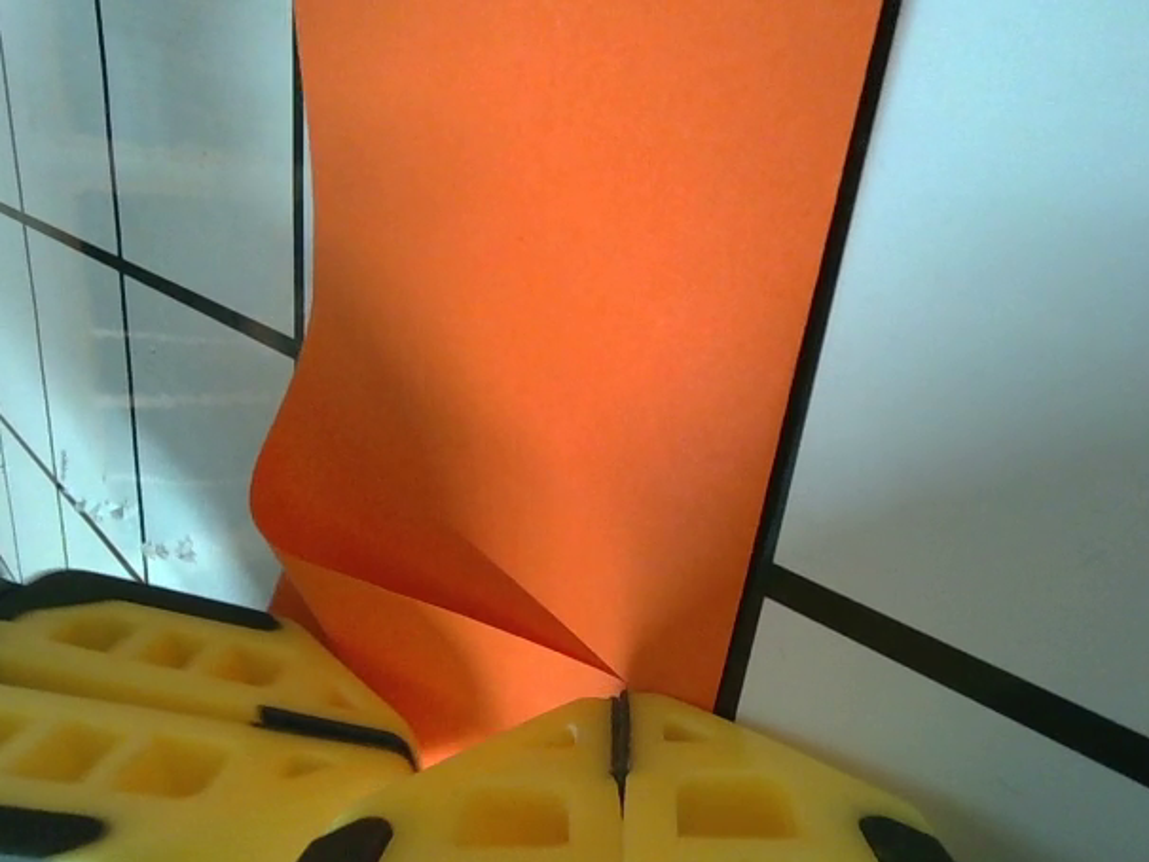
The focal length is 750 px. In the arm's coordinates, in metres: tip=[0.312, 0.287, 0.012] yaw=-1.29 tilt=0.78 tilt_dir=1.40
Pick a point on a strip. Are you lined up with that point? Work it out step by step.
Strip: at (1076, 728)
Spot straight below the gripper: (640, 728)
Error right in the picture ≈ 0.047 m
Error up in the picture ≈ 0.017 m
Picture right, in the arm's axes = (cos(yaw), sin(yaw)) = (cos(-1.29), sin(-1.29)) = (0.277, -0.961)
Picture up, in the arm's axes = (-sin(yaw), cos(yaw)) = (0.961, 0.277)
Move = error right × picture right + error up × picture up = 0.047 × (0.277, -0.961) + 0.017 × (0.961, 0.277) = (0.029, -0.040) m
Target = tip + move = (0.312, 0.287) + (0.029, -0.040) = (0.341, 0.247) m
Distance to move = √(0.029² + (-0.040)²) = 0.049 m
Lined up (within 0.02 m)? 0.049 ≥ 0.02, so no
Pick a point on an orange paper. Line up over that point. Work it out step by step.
Orange paper: at (575, 194)
Spot straight below the gripper: (640, 728)
Error right in the picture ≈ -0.007 m
Error up in the picture ≈ 0.066 m
Picture right, in the arm's axes = (cos(yaw), sin(yaw)) = (cos(-1.29), sin(-1.29)) = (0.277, -0.961)
Picture up, in the arm's axes = (-sin(yaw), cos(yaw)) = (0.961, 0.277)
Move = error right × picture right + error up × picture up = -0.007 × (0.277, -0.961) + 0.066 × (0.961, 0.277) = (0.061, 0.025) m
Target = tip + move = (0.312, 0.287) + (0.061, 0.025) = (0.373, 0.312) m
Distance to move = √(0.061² + 0.025²) = 0.066 m
Lined up already (within 0.02 m)? 0.066 ≥ 0.02, so no
